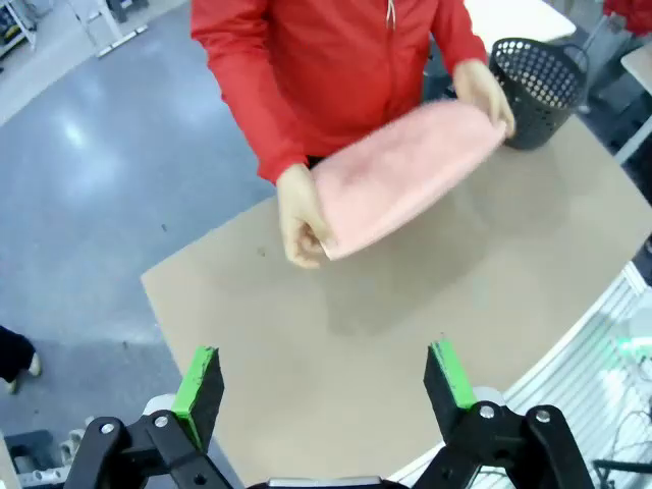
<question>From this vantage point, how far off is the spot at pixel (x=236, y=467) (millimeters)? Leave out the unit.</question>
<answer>583</answer>
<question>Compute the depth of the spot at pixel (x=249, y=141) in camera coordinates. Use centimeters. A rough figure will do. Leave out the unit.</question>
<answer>54</answer>
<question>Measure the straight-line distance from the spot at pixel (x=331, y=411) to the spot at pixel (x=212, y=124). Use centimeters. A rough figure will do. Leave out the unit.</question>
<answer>181</answer>
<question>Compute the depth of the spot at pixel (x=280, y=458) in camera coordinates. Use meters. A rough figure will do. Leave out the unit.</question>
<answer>0.59</answer>
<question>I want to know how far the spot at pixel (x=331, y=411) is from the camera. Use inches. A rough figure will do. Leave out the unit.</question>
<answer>24</answer>
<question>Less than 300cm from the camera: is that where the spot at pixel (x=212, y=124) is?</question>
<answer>Yes.</answer>
